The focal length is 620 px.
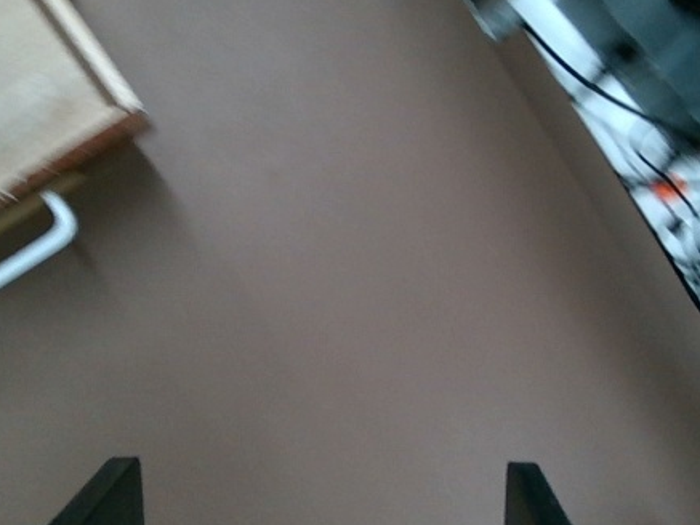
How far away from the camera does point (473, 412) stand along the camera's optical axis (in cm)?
62.6

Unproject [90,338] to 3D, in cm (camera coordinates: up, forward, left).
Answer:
(-6.7, 55.9, 23.0)

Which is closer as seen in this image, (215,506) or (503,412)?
(215,506)

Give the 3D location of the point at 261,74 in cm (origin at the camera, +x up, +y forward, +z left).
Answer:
(17.8, 58.5, 8.3)

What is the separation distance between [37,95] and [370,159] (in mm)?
292

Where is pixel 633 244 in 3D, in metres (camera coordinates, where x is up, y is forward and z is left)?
(0.020, 0.658, -0.307)

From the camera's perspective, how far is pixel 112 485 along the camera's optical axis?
0.14 meters

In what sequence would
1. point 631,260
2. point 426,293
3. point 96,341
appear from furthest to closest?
1. point 631,260
2. point 426,293
3. point 96,341

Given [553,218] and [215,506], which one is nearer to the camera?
[215,506]

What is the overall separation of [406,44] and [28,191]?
37.3 centimetres

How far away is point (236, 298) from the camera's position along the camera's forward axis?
0.58m

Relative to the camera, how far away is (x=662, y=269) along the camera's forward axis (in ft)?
2.18

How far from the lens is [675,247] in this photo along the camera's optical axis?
0.56 m

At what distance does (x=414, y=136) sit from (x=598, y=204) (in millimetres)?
214

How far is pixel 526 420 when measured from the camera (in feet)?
2.09

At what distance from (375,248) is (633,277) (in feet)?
0.94

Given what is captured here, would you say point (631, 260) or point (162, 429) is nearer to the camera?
point (162, 429)

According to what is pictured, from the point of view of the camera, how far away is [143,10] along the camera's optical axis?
22.23 inches

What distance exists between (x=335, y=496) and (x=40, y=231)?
365 millimetres

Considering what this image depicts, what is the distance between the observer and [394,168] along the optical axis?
0.61 metres

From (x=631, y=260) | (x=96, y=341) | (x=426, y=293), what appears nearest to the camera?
(x=96, y=341)

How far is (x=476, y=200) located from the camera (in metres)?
0.62

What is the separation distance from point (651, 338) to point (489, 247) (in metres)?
0.21
